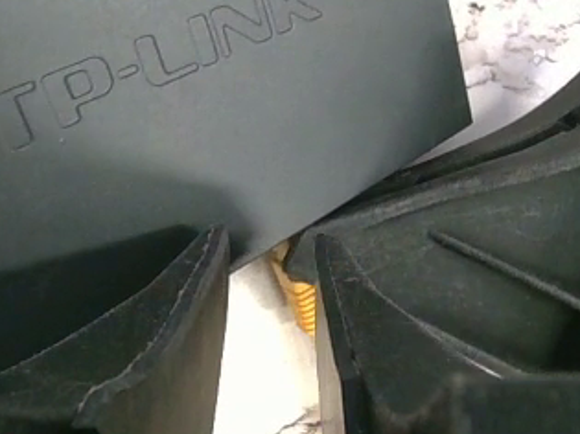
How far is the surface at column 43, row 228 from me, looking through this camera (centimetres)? Roughly 13.1 centimetres from the viewpoint.
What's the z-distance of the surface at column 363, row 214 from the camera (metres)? Around 0.170 metres.
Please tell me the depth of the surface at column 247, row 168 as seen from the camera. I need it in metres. I'd estimate 0.156 metres.
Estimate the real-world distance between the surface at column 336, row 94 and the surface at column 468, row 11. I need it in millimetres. Somewhere around 81 millimetres.
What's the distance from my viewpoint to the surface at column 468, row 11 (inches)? Roughly 8.8 inches from the viewpoint.
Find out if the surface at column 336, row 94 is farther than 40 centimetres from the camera no
